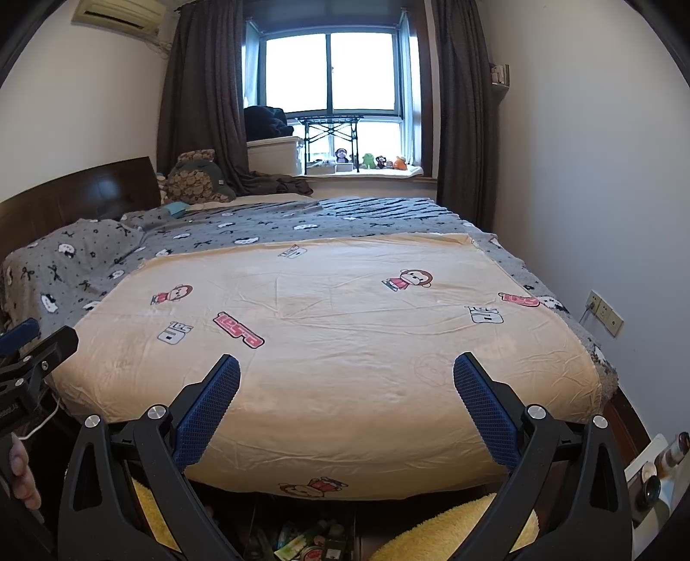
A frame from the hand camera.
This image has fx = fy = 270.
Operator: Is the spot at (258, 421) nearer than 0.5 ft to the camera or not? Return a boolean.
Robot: False
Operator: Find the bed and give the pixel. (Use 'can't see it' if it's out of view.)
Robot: (345, 302)
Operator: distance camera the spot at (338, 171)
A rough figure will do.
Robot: Roughly 6 ft.
